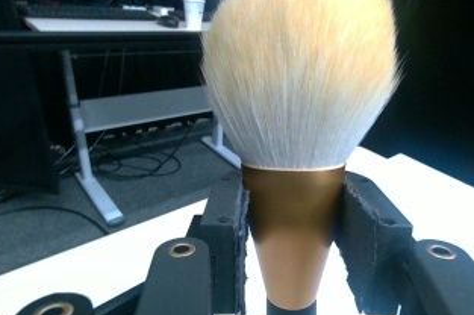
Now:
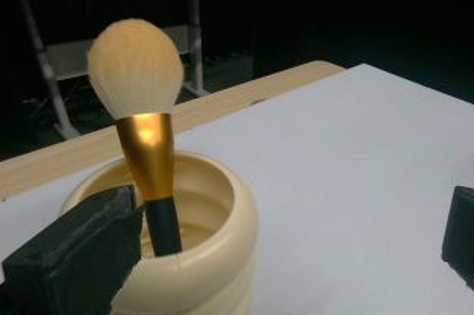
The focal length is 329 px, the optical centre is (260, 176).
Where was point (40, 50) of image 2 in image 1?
[74, 105]
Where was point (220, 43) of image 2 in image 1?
hidden
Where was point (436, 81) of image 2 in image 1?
[471, 171]
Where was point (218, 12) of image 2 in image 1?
hidden
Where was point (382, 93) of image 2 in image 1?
[425, 190]
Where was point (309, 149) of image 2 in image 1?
hidden
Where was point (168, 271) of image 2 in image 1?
out of view
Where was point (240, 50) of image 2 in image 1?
hidden
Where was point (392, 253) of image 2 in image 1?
out of view
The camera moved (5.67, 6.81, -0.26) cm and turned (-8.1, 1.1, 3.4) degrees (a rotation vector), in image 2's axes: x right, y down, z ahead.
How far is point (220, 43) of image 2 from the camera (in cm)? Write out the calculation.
Same point in image 1: hidden, so can't triangulate
Depth ≈ 231.5 cm
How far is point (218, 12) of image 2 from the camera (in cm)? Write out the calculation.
Same point in image 1: hidden, so can't triangulate
Depth ≈ 215.3 cm
